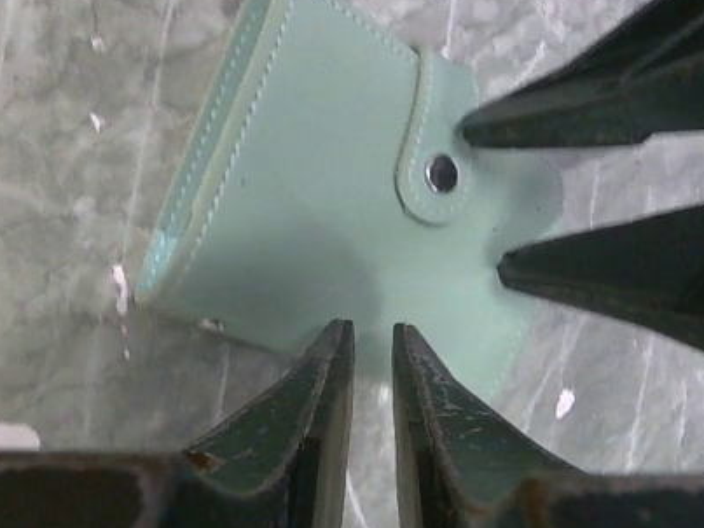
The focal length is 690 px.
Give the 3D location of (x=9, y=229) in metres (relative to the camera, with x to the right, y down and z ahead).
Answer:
(-0.066, -0.007, 0.133)

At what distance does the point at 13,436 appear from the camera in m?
0.138

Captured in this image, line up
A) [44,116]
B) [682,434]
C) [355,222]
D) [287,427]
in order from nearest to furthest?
[287,427] → [44,116] → [355,222] → [682,434]

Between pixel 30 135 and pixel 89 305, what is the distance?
0.036 metres

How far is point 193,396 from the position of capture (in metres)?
0.159

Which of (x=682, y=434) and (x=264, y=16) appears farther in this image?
(x=682, y=434)

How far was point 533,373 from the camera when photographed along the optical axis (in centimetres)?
22.5

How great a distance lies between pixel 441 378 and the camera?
11.2 centimetres

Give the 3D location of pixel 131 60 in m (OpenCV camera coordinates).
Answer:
(-0.045, -0.042, 0.142)

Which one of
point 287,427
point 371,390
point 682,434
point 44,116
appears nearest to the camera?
point 287,427

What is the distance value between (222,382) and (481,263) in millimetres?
73

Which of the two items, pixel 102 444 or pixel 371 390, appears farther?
pixel 371 390

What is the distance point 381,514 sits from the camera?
19.5 cm

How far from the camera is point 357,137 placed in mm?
155

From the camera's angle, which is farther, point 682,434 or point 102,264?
point 682,434

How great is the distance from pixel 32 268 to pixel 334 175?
6.5 cm

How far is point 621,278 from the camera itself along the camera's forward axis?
0.504 ft

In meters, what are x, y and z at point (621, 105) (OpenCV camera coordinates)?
(0.052, -0.030, 0.129)

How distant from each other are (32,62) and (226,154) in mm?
40

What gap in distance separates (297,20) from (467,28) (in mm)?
65

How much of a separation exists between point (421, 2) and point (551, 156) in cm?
6.7

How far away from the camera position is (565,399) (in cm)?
23.5

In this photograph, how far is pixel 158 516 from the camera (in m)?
0.033
